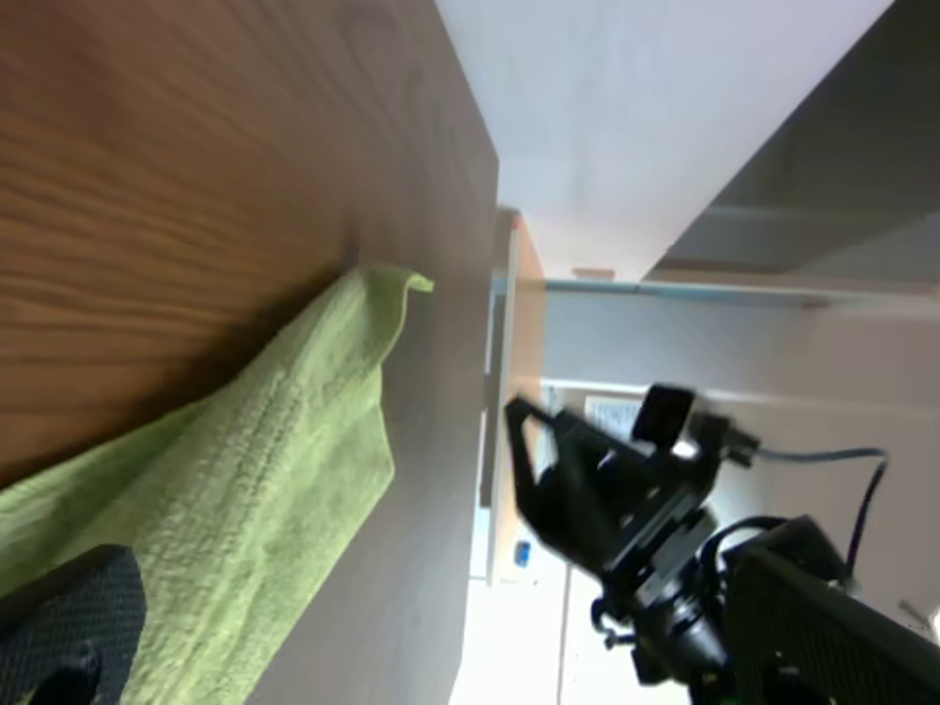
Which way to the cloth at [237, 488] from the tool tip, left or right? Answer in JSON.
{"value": "left"}
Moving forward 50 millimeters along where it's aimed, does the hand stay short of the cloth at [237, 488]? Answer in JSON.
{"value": true}
